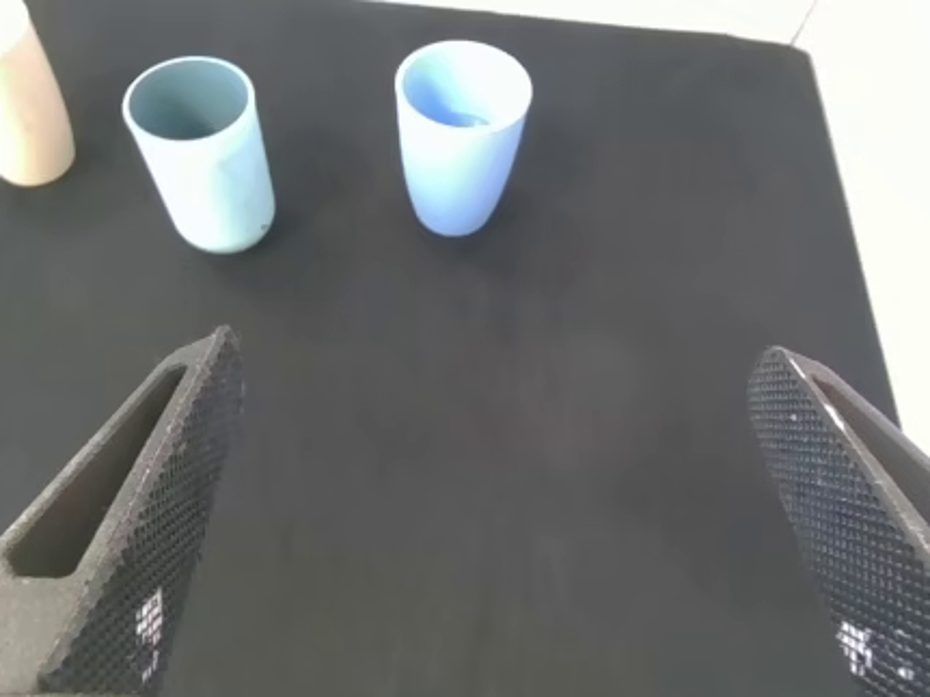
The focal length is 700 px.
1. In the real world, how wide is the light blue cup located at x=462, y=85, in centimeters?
Probably around 7.0 cm.
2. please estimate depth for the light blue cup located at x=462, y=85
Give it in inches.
I'd say 16.9 in.
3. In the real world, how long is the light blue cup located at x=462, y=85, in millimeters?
Around 115 mm, longest side.
